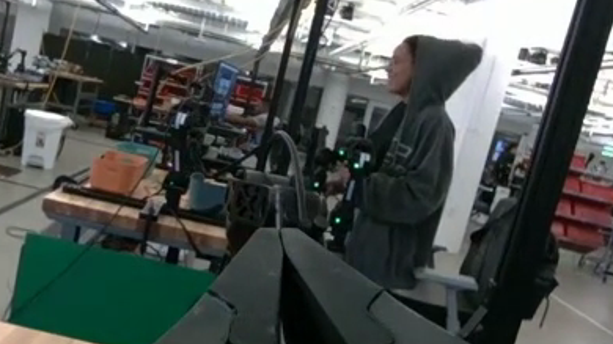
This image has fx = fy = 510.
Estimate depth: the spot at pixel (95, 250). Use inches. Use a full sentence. The spot at pixel (95, 250) lies at roughly 63.1 in from the camera.
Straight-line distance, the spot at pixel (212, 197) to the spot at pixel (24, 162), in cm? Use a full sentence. In the real scene, the spot at pixel (212, 197) and the spot at pixel (24, 162) are separated by 411.6 cm, point to point.
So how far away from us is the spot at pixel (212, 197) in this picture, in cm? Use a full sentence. The camera is separated from the spot at pixel (212, 197) by 187.9 cm.
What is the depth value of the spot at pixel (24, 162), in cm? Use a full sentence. From the lens, the spot at pixel (24, 162) is about 503.3 cm away.
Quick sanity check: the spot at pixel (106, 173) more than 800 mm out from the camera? yes
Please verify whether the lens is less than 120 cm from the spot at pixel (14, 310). no
